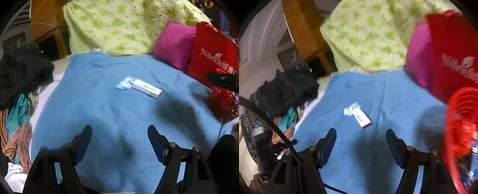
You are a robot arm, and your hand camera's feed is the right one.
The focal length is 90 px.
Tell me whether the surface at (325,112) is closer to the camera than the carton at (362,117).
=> No
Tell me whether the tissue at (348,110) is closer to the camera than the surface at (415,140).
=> No
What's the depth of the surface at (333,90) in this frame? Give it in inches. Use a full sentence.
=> The distance between the lens and the surface at (333,90) is 28.3 inches.
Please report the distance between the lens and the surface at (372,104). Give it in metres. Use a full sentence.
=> The surface at (372,104) sits 0.410 metres from the camera.
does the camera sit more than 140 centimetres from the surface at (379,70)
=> No
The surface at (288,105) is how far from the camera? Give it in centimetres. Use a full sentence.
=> In camera coordinates, the surface at (288,105) has a depth of 60.3 centimetres.
